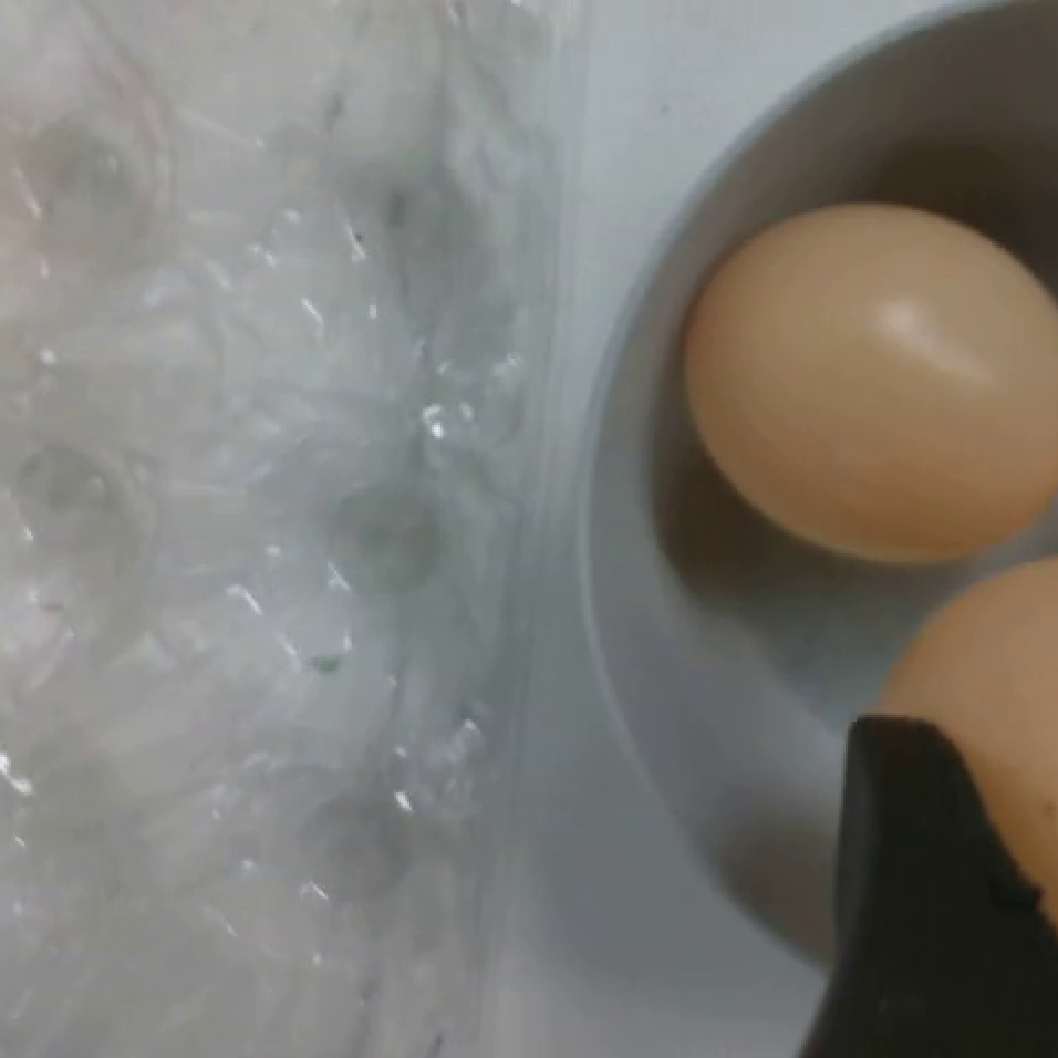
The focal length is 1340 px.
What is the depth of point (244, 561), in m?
0.217
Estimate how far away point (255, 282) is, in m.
0.211
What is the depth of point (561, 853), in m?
0.222
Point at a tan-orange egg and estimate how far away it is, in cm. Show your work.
Location: (888, 388)
Edge pixels: (885, 204), (885, 558)
Size in the image = 558 - 204 = 354 px
True size ≈ 4.5 cm
Depth = focal length · true size / size in the image = 1340 · 4.5 / 354 = 17.0 cm
